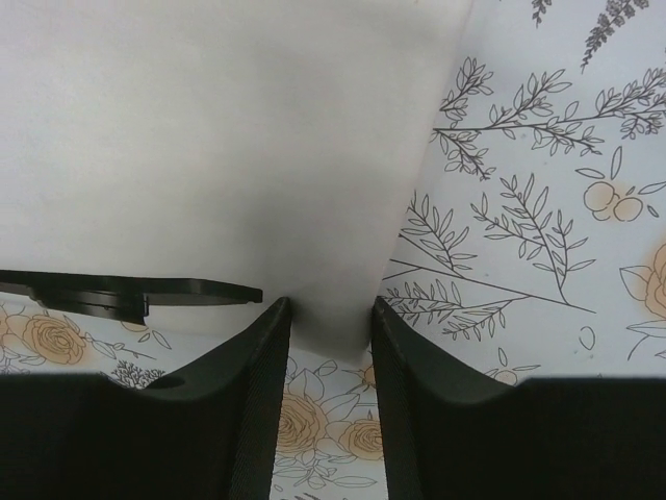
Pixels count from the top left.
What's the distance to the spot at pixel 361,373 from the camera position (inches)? 6.6 in or so.
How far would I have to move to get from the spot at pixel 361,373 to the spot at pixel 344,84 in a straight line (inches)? roughly 4.3 in
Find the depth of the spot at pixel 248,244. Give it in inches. The camera is 5.2 in from the spot at pixel 248,244.
